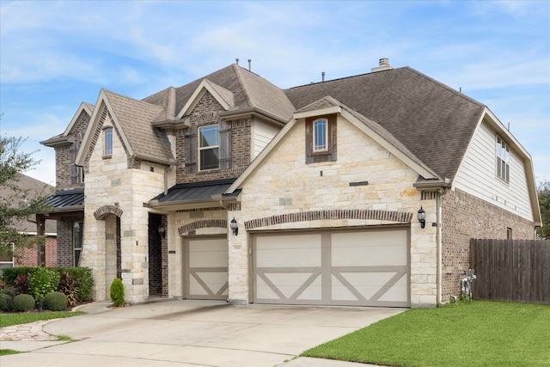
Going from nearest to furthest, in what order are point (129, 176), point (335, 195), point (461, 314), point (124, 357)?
1. point (124, 357)
2. point (461, 314)
3. point (335, 195)
4. point (129, 176)

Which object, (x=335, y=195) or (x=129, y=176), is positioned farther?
(x=129, y=176)

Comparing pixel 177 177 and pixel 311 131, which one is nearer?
pixel 311 131

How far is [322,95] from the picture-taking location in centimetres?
2317

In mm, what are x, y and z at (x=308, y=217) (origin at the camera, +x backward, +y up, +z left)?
(-16812, -979, -966)

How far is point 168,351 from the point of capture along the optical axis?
10.5m

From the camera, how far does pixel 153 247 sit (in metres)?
21.9

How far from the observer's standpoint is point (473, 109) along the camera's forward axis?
18.2m

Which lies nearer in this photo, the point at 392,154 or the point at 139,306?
the point at 392,154

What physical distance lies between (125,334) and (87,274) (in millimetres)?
7588

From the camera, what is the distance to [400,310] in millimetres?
14805

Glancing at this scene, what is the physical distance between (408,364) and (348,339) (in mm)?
2210

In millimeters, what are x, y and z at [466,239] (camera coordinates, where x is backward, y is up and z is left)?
(-17312, -1680, -5750)

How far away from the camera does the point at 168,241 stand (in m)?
20.5

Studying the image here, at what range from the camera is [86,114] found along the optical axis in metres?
24.3

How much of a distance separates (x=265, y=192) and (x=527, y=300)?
27.4 feet

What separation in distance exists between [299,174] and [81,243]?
11.2 m

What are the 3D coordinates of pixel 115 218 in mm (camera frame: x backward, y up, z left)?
(-21000, -1285, 5815)

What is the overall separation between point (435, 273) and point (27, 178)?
3096 cm

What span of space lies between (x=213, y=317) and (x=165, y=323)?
132 centimetres

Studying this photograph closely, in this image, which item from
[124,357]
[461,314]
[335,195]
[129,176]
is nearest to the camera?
[124,357]

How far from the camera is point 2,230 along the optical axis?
17609 millimetres

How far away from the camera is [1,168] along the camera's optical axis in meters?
17.4
